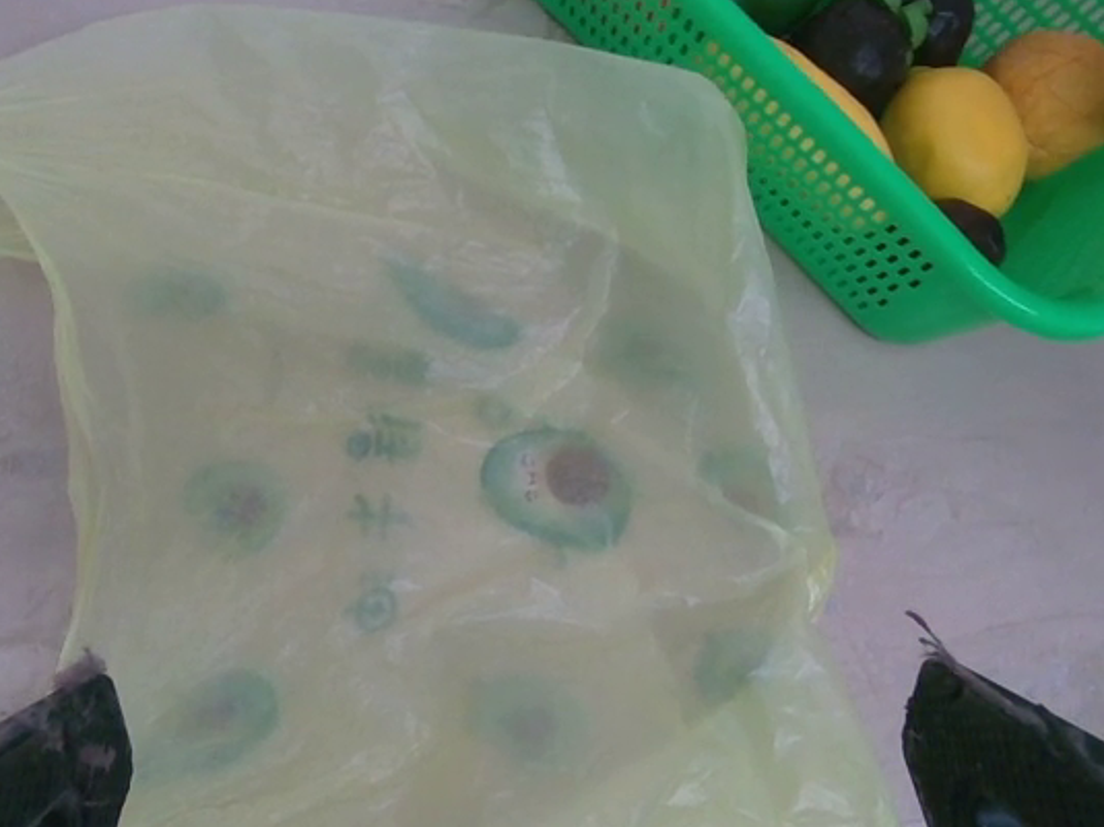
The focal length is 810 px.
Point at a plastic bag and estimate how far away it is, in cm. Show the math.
Location: (457, 543)
Opposite edges: (79, 540), (790, 382)
Size in pixels = √((790 − 79)² + (540 − 382)²) = 728 px
Real size ≈ 28.0 cm
Depth = focal length × real size ÷ size in pixels = 810 × 28.0 ÷ 728 = 31.2 cm
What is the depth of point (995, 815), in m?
0.082
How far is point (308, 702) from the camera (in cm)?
28.6
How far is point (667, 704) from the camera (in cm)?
32.0
